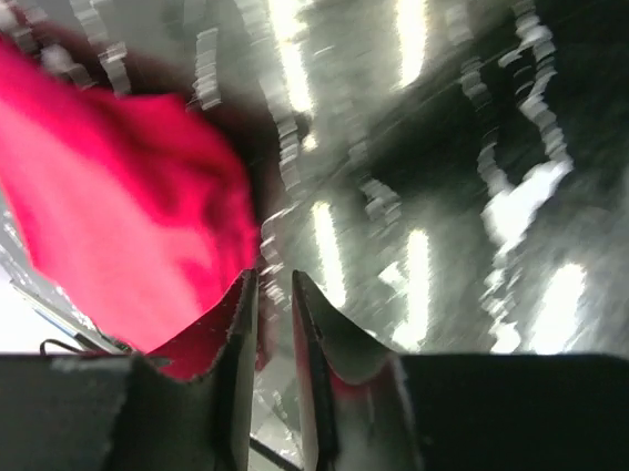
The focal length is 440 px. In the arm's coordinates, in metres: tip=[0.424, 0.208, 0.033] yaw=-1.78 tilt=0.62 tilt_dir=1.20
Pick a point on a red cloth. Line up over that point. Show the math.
Red cloth: pixel (127, 193)
Going straight down, the gripper lands at: (311, 236)
Error right in the picture ≈ -0.054 m
Error up in the picture ≈ 0.020 m
Picture right, in the arm's axes = (cos(yaw), sin(yaw)) = (cos(-1.78), sin(-1.78)) = (-0.208, -0.978)
Picture up, in the arm's axes = (-sin(yaw), cos(yaw)) = (0.978, -0.208)
Move = error right × picture right + error up × picture up = -0.054 × (-0.208, -0.978) + 0.020 × (0.978, -0.208) = (0.031, 0.049) m
Target = tip + move = (0.424, 0.208) + (0.031, 0.049) = (0.455, 0.257) m
Length of the move = √(0.031² + 0.049²) = 0.058 m
Lined up before moving (within 0.02 m)? 0.058 ≥ 0.02, so no
